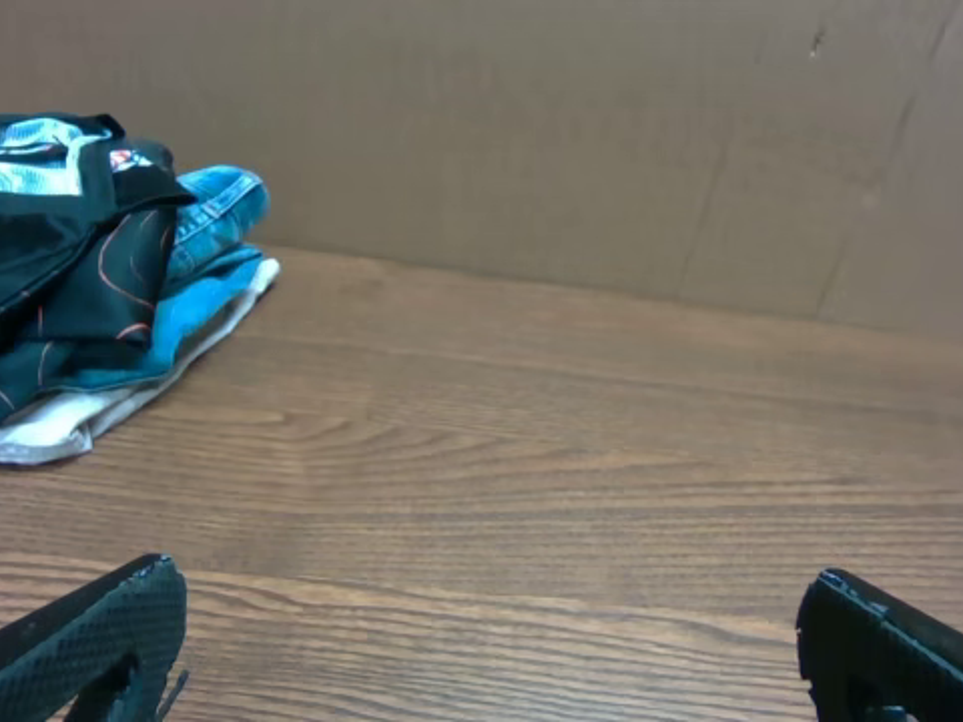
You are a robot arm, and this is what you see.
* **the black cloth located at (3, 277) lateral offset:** left by 24.0cm
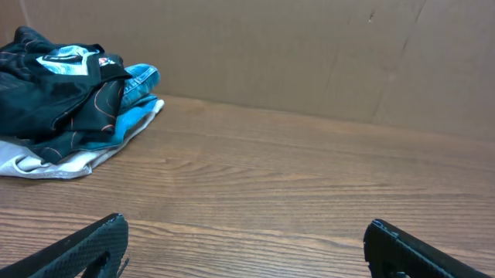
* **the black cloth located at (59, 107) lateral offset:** left by 23.8cm
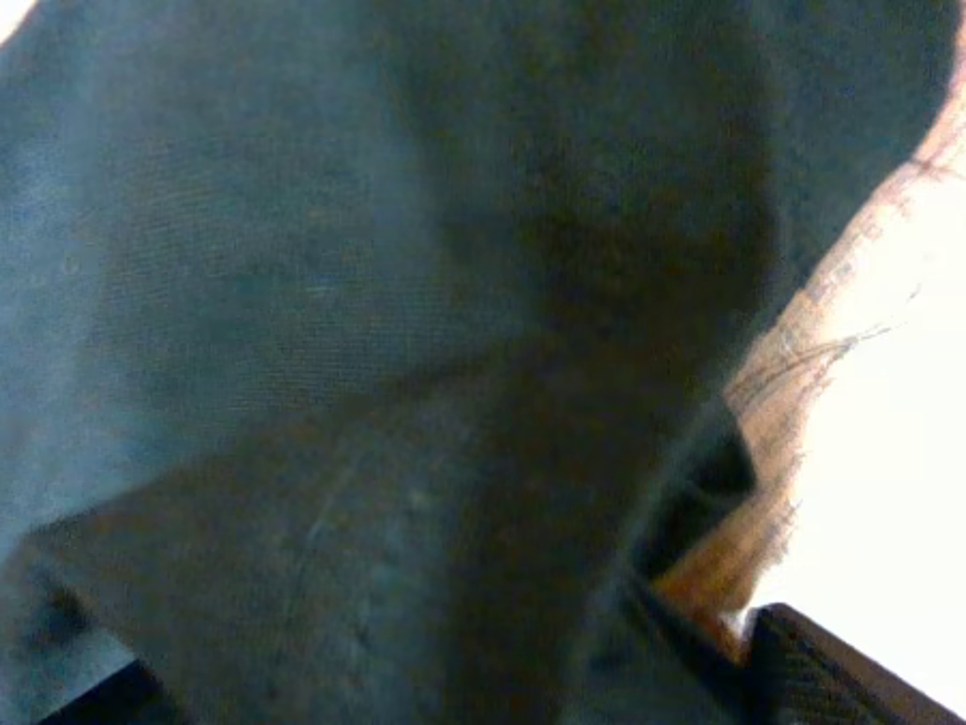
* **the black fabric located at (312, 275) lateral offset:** left by 2.6cm
